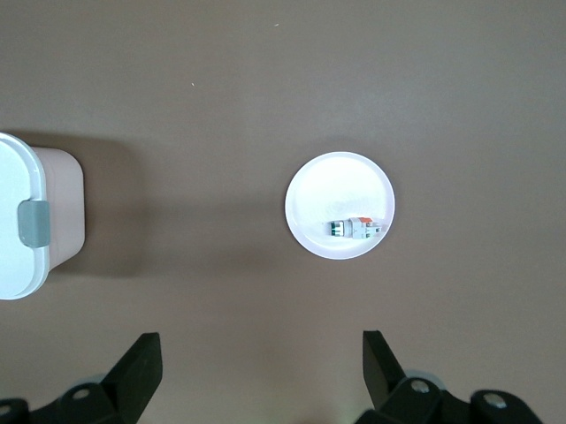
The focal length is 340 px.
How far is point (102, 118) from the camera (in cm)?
58.5
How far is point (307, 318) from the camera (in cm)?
63.2
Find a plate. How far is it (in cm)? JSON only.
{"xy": [340, 185], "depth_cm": 58.1}
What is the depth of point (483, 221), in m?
0.59
